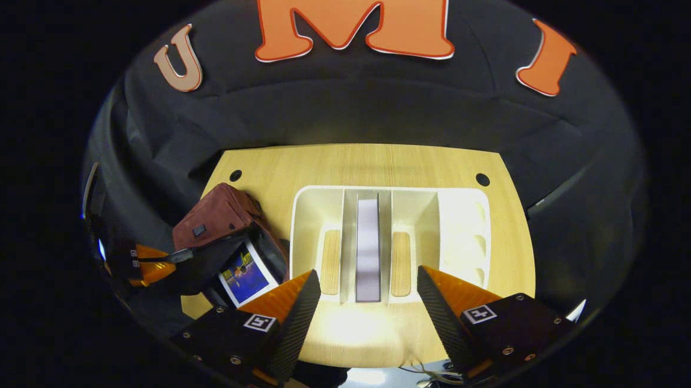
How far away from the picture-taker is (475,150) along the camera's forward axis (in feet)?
1.78

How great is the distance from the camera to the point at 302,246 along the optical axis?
353 mm

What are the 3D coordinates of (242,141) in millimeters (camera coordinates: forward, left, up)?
(563, 353, 202)

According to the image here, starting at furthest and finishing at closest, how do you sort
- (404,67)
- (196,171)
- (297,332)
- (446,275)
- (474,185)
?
(196,171) → (474,185) → (404,67) → (446,275) → (297,332)

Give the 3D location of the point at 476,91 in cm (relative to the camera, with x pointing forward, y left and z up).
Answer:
(28.5, -28.0, 25.8)

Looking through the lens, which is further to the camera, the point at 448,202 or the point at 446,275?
the point at 448,202

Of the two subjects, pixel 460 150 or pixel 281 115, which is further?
pixel 460 150

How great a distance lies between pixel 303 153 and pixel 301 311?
1.954ft

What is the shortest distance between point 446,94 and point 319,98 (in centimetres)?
28.6

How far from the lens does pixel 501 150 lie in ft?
1.63

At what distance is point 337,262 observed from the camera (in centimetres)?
43.0

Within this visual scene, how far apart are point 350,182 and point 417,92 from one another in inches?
12.78

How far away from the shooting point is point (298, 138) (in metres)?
0.57

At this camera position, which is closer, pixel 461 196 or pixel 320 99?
pixel 461 196

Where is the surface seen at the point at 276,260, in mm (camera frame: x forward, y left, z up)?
(405, 164, -175)

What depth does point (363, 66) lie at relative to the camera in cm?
28.7

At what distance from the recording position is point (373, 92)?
0.36 meters

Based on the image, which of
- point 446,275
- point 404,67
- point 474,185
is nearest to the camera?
point 446,275

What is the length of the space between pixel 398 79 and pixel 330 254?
1.535 ft

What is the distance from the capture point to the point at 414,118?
43.1cm

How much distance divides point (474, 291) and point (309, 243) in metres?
0.35

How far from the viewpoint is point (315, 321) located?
357 mm

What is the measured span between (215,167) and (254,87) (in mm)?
477
